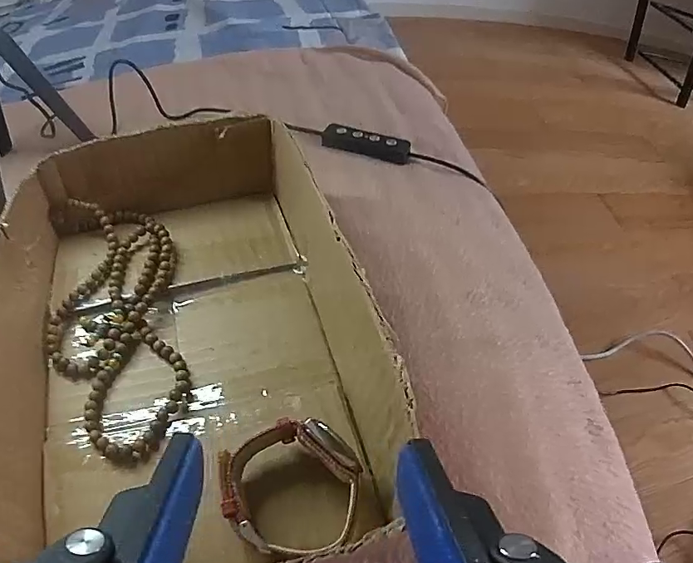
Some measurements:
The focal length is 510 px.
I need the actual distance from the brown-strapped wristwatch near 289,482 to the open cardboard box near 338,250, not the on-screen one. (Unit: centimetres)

10.8 cm

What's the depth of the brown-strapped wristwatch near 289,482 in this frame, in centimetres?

21.1 cm

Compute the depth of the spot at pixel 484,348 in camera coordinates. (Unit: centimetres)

28.0 cm

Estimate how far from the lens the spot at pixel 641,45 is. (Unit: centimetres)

158.0 cm

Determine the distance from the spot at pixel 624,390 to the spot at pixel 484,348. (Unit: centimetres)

48.4 cm

